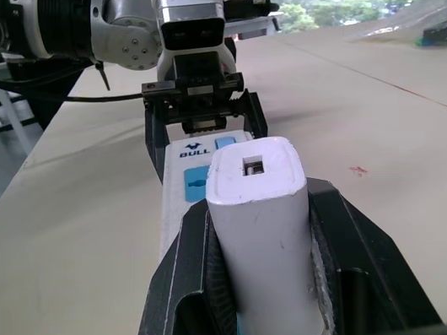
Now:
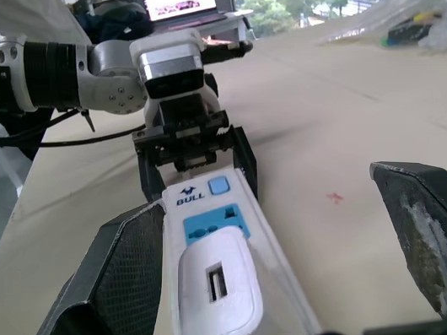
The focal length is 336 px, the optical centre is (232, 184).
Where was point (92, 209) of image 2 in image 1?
[101, 166]
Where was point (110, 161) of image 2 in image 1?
[125, 126]
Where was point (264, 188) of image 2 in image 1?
hidden
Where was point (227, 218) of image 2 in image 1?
hidden
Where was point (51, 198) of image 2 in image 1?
[61, 153]
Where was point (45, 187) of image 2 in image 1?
[57, 144]
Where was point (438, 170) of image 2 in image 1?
on the gripper
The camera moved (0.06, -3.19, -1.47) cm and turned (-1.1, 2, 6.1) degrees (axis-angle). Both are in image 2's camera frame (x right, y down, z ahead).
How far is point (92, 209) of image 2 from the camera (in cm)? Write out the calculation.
In image 1: (101, 166)
Lens distortion: small
Corrected for the turn = (101, 166) rotated by (1.1, -2, -6.1) degrees = (86, 174)
Disparity in y = 174 − 209 = -35 px
Pixels from centre = 174 − 184 = -10 px
Depth = (focal length × move down − pixels from centre × move ahead) ÷ disparity = (336 × (-3.19) − (-10) × (-1.47)) ÷ (-35) = (-1071.84 − 14.7) ÷ (-35) = -1086.54 ÷ (-35) = 31.0 cm
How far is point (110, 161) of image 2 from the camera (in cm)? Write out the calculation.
In image 1: (125, 126)
Lens distortion: small
Corrected for the turn = (125, 126) rotated by (1.1, -2, -6.1) degrees = (106, 131)
Disparity in y = 131 − 161 = -30 px
Pixels from centre = 131 − 184 = -53 px
Depth = (focal length × move down − pixels from centre × move ahead) ÷ disparity = (336 × (-3.19) − (-53) × (-1.47)) ÷ (-30) = (-1071.84 − 77.91) ÷ (-30) = -1149.75 ÷ (-30) = 38.3 cm
